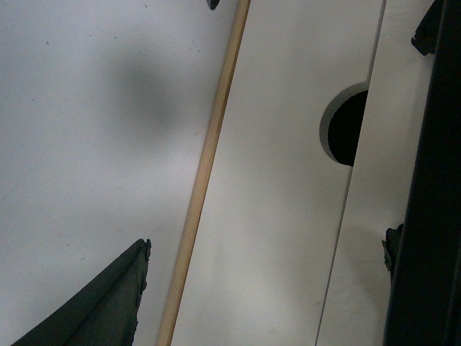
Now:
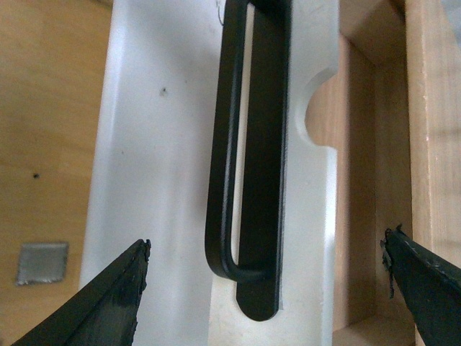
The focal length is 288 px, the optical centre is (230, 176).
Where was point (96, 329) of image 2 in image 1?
on the gripper
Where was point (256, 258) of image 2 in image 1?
moved
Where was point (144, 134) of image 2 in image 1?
[28, 13]
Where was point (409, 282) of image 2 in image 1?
on the gripper
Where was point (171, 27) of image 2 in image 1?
out of view
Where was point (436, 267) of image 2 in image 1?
on the gripper
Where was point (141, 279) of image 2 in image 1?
on the gripper
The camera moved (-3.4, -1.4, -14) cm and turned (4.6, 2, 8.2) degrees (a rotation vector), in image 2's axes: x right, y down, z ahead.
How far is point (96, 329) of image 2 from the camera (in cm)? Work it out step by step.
Match in image 1: it moves with the camera, so can't triangulate
Depth by eye ≈ 7.0 cm
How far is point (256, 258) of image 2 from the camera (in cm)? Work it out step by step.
Match in image 1: it moved, so can't triangulate
Depth by eye ≈ 14.5 cm
